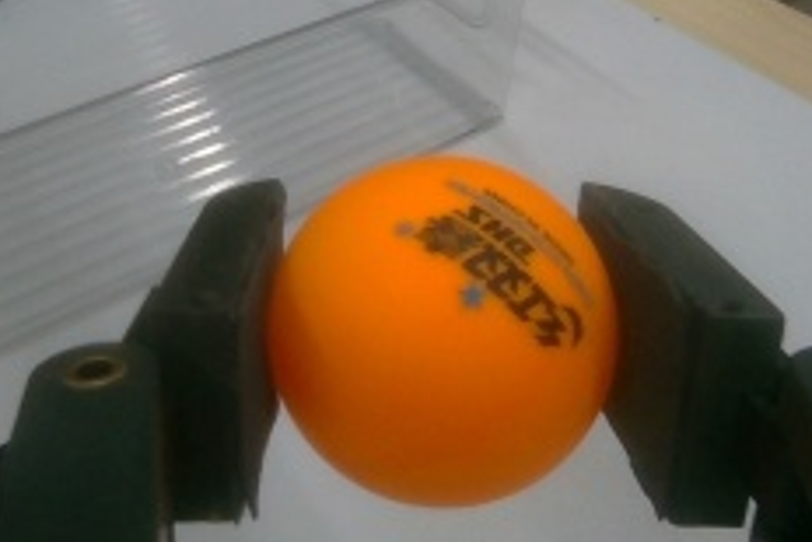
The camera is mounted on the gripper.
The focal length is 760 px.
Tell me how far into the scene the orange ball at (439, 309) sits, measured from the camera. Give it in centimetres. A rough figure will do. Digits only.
7
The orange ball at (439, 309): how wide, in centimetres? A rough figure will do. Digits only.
3
